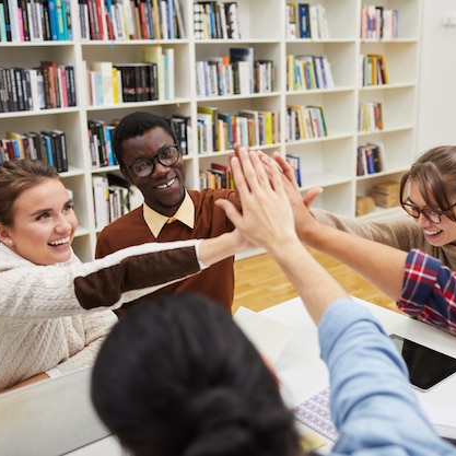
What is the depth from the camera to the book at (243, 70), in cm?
437.1
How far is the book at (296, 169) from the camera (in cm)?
484.0
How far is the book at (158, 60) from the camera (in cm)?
394.9
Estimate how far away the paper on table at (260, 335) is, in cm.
167.2
